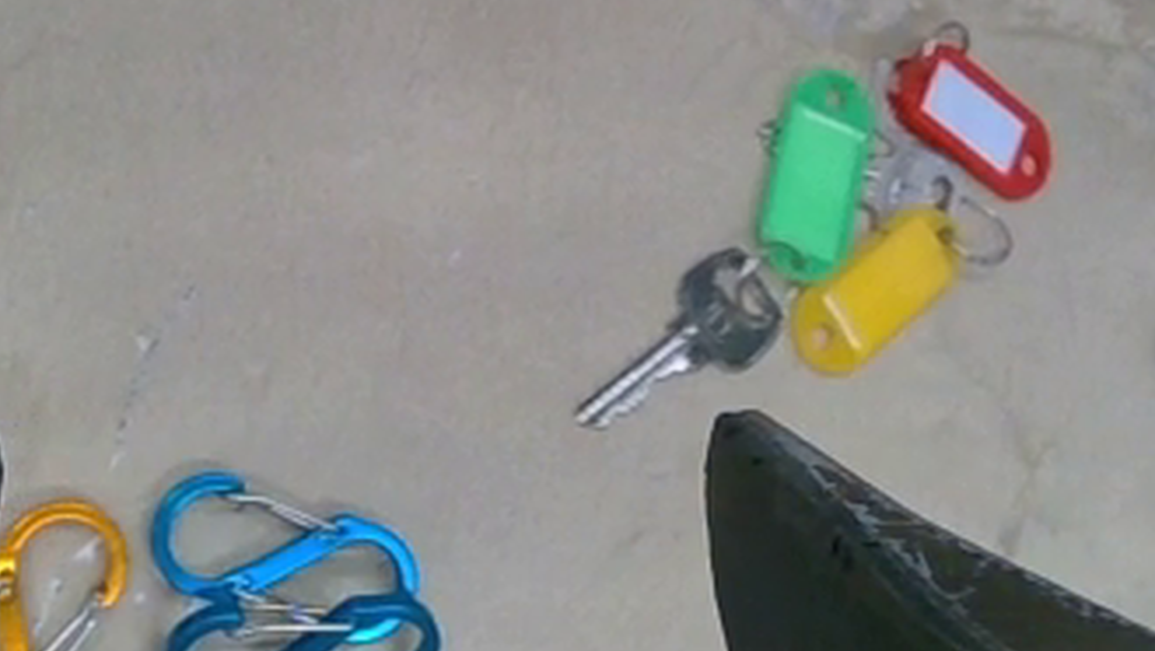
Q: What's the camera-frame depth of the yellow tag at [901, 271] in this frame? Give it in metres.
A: 0.305 metres
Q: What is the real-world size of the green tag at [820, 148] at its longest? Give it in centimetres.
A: 4.8 centimetres
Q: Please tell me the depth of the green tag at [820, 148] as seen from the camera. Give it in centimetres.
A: 30.2 centimetres
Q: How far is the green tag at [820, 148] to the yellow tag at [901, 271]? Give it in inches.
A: 1.3 inches
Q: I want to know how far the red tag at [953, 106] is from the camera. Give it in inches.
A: 12.4 inches
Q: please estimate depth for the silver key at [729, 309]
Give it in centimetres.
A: 29.4 centimetres
